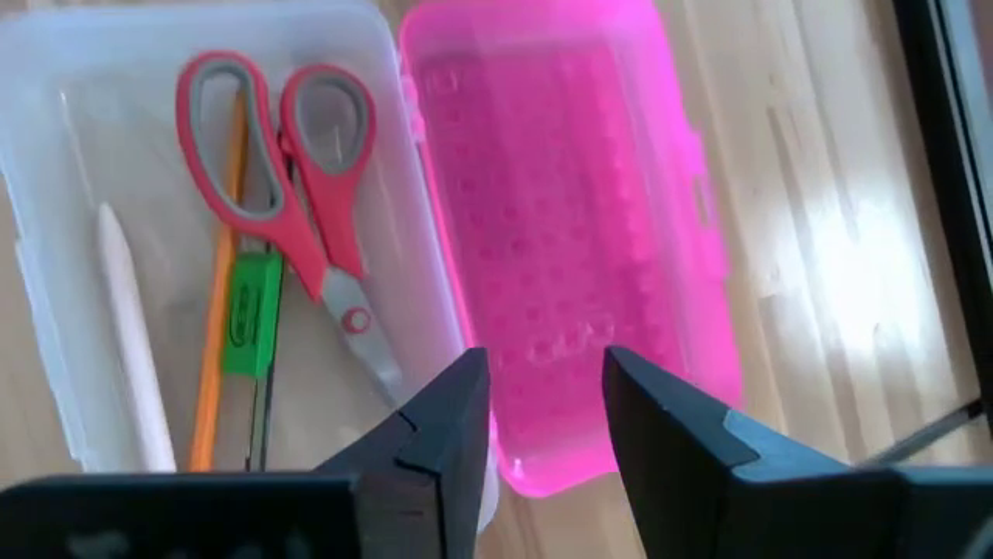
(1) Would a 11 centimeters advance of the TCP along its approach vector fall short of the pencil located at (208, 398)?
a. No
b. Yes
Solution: a
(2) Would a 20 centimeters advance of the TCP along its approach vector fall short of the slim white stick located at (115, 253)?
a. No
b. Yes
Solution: a
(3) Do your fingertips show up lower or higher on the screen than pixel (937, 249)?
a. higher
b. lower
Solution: b
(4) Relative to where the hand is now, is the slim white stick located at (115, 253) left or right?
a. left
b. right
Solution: a
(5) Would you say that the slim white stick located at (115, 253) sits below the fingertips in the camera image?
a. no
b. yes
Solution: a
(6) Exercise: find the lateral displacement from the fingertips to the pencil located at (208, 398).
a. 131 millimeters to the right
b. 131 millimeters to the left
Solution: b
